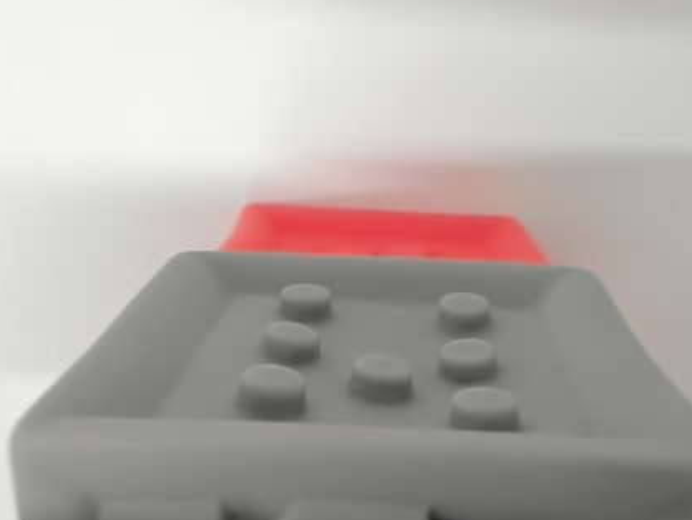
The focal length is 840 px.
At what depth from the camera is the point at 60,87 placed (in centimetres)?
16.4

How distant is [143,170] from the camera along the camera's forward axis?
167 millimetres

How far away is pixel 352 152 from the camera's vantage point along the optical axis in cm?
16.4

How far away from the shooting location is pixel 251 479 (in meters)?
0.07

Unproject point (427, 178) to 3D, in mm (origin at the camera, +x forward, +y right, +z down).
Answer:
(164, 16, -16)

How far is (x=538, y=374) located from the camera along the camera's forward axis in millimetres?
82

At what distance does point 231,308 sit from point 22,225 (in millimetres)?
92

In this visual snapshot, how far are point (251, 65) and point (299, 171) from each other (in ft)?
0.07

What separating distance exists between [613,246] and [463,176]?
33mm

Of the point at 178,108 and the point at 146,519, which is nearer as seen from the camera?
the point at 146,519

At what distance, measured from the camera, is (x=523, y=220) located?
0.16 metres

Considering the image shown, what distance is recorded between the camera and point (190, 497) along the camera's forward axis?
2.67 inches

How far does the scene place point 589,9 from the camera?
155mm

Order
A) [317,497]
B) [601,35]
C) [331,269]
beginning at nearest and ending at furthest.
[317,497]
[331,269]
[601,35]

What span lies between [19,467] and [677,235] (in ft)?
0.44

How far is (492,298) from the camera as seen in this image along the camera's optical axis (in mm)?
100

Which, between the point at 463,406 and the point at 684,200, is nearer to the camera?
the point at 463,406

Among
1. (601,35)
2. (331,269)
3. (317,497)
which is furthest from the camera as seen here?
(601,35)

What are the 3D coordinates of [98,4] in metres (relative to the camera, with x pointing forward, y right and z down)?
(0.160, -0.046, -0.047)

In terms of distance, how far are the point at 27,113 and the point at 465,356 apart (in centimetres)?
11.8

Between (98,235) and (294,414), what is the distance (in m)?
0.11

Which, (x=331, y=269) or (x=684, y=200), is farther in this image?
(x=684, y=200)

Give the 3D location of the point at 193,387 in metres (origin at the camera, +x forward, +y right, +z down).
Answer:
(0.078, -0.014, 0.012)
